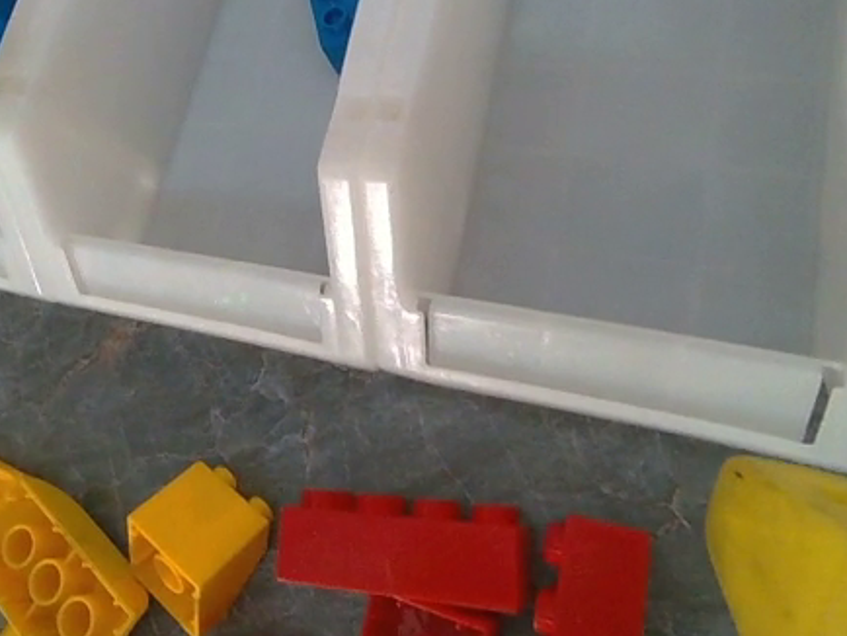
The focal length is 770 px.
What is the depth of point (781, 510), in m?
0.080
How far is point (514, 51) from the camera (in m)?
0.265
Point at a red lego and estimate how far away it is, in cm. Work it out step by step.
Position in the image: (592, 615)
Opposite edges: (538, 597), (644, 610)
Span in the image = √((644 - 538)² + (610 - 597)²) = 107 px
True span ≈ 2.4 cm
Distance from the camera = focal length × true span / span in the image = 770 × 2.4 / 107 = 17.3 cm
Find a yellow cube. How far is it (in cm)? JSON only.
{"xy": [196, 537], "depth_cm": 22.1}
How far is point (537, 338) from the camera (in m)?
0.191
